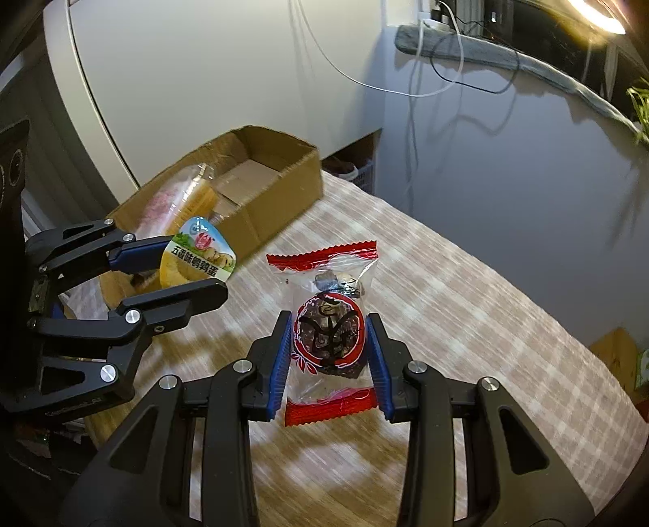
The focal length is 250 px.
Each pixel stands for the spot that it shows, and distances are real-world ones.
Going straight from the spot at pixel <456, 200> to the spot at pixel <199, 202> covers 647 mm.
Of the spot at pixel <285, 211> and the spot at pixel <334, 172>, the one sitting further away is the spot at pixel <334, 172>.
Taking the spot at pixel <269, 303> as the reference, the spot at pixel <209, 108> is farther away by 102 mm.
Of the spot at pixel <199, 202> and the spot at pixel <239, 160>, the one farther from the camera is the spot at pixel <239, 160>.
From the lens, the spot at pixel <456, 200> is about 626 mm away.
